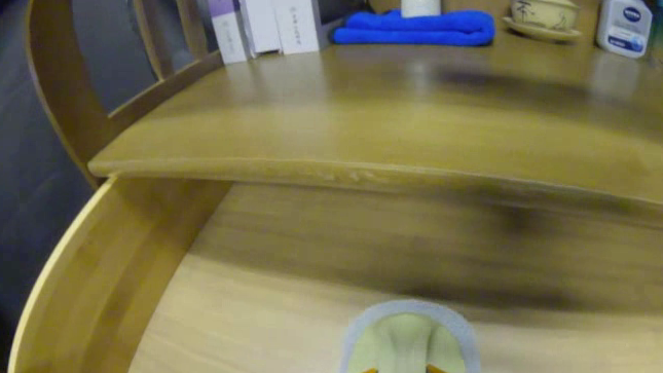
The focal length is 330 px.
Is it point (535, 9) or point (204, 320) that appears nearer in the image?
point (204, 320)

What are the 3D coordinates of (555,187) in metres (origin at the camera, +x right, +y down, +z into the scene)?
(0.068, -0.002, 0.086)

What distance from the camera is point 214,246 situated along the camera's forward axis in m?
0.26

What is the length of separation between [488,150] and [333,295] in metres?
0.15

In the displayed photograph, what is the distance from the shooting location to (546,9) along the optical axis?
23.1 centimetres

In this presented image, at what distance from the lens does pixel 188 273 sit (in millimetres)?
247

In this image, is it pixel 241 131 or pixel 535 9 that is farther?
pixel 535 9

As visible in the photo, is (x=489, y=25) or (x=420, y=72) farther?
(x=489, y=25)

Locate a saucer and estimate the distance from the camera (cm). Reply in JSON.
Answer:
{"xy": [542, 35], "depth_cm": 25.3}

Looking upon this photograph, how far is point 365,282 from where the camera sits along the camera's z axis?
0.674 ft

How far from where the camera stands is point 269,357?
0.18 meters

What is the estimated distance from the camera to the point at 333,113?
0.15 metres

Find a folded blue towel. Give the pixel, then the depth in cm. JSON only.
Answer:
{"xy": [414, 28], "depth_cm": 24.9}

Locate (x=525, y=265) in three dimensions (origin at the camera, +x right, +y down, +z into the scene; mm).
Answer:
(129, 58, 189)

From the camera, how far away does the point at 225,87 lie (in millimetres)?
230

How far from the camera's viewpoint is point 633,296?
0.472 feet

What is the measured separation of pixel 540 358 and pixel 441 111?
164mm

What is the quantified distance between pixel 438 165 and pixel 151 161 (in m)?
0.14

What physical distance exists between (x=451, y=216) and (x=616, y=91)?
163 mm
